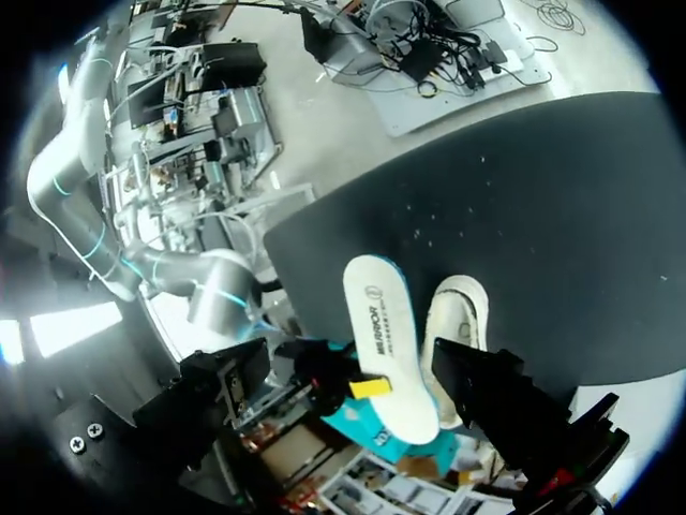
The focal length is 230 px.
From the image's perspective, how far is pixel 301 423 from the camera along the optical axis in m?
3.449

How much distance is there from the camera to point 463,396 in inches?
2.81

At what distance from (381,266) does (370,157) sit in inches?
44.88

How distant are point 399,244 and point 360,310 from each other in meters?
0.171

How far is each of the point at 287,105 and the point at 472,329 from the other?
6.035ft

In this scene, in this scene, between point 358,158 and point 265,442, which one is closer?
point 358,158

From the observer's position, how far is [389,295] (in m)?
0.172

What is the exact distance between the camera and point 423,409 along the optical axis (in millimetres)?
188

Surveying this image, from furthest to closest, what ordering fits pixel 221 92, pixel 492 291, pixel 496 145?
pixel 221 92 > pixel 492 291 > pixel 496 145

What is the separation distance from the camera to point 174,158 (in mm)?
1401

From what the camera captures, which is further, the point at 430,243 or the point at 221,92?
the point at 221,92

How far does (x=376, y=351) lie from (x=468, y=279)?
6.45 inches

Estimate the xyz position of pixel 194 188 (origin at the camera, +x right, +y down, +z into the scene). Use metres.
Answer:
(-2.854, -1.396, 3.170)

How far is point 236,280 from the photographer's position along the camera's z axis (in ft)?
1.092

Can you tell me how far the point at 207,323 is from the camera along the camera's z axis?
0.289m

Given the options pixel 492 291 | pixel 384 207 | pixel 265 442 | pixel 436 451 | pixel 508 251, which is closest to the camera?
pixel 508 251

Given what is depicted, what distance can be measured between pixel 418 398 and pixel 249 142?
2328 millimetres

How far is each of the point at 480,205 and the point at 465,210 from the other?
0.071 feet

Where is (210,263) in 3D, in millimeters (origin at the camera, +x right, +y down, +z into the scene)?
(-238, -4, 325)

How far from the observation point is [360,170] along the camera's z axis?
122.4 centimetres

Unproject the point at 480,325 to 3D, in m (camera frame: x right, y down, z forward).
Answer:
(0.170, 0.080, 0.261)

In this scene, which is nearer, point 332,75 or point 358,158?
point 332,75

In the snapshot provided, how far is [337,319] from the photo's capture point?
22.92 inches
